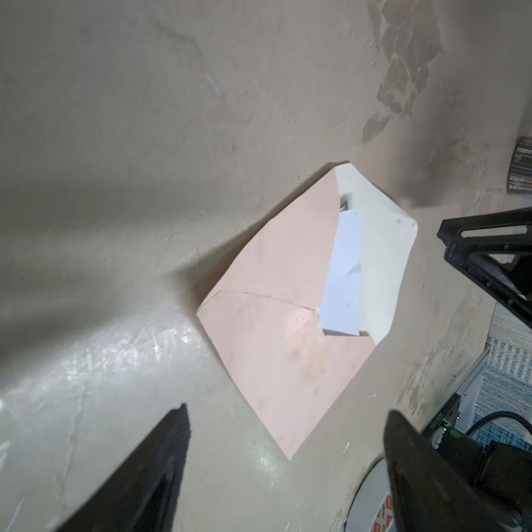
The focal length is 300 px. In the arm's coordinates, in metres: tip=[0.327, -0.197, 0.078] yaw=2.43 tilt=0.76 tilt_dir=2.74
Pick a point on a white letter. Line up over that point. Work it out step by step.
White letter: pixel (345, 277)
Where the gripper would land: (190, 346)
Offset right in the picture ≈ 0.114 m
Offset up in the picture ≈ 0.009 m
Picture right, in the arm's axes = (cos(yaw), sin(yaw)) = (cos(2.43), sin(2.43)) = (-0.757, 0.653)
Picture up, in the arm's axes = (-sin(yaw), cos(yaw)) = (-0.653, -0.757)
Move = offset right × picture right + offset up × picture up = 0.114 × (-0.757, 0.653) + 0.009 × (-0.653, -0.757) = (-0.092, 0.068) m
New position = tip + move = (0.327, -0.197) + (-0.092, 0.068) = (0.235, -0.129) m
Distance to move = √((-0.092)² + 0.068²) = 0.114 m
Lined up already (within 0.02 m)? 0.114 ≥ 0.02, so no
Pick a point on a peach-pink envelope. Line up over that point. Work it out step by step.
Peach-pink envelope: pixel (282, 323)
Where the gripper would land: (190, 346)
Offset right in the picture ≈ 0.058 m
Offset up in the picture ≈ -0.007 m, after correcting for the viewing angle (in raw pixels, the point is above the landing spot)
Picture right, in the arm's axes = (cos(yaw), sin(yaw)) = (cos(2.43), sin(2.43)) = (-0.757, 0.653)
Picture up, in the arm's axes = (-sin(yaw), cos(yaw)) = (-0.653, -0.757)
Move = offset right × picture right + offset up × picture up = 0.058 × (-0.757, 0.653) + (-0.007) × (-0.653, -0.757) = (-0.039, 0.043) m
New position = tip + move = (0.327, -0.197) + (-0.039, 0.043) = (0.288, -0.154) m
Distance to move = √((-0.039)² + 0.043²) = 0.058 m
Lined up already (within 0.02 m)? 0.058 ≥ 0.02, so no
